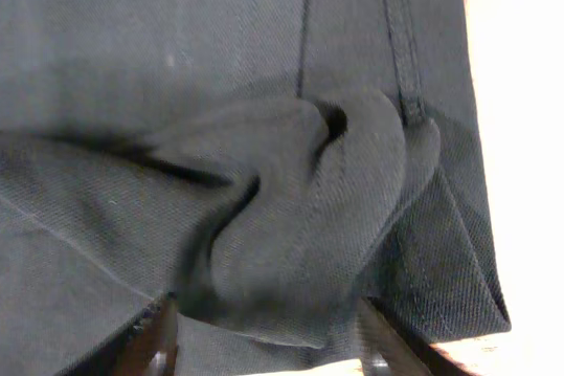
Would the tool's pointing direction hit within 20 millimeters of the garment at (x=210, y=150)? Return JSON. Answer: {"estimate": false}
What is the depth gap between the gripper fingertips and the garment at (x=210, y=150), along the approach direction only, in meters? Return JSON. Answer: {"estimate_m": 0.03}
